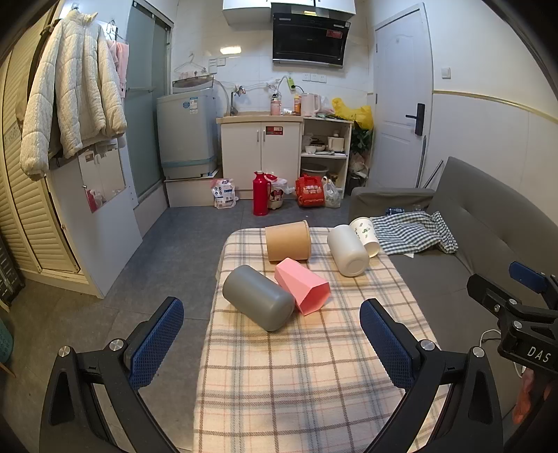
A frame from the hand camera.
Operator: Checking: how far is the table at (300,383) from my camera right now?
[a] 24.4 cm
[b] 81.2 cm
[c] 44.5 cm
[d] 13.4 cm
Robot: a
Operator: What is the distance between the checked cloth at (415,232) and the pink cup at (301,285), measured point to point?
[a] 84.2 cm
[b] 147.6 cm
[c] 258.5 cm
Robot: a
Operator: Need depth of pixel (220,75) from the camera.
[a] 77.0 cm
[b] 16.1 cm
[c] 168.6 cm
[d] 35.2 cm
Robot: c
Operator: Determine the distance from the printed paper cup at (365,236) to the table at (300,383).
[a] 17.0 cm
[b] 12.0 cm
[c] 24.2 cm
[d] 34.5 cm
Robot: d
Operator: how about pixel (279,115), is it farther than 400 cm from the camera
[a] Yes
[b] No
Robot: b
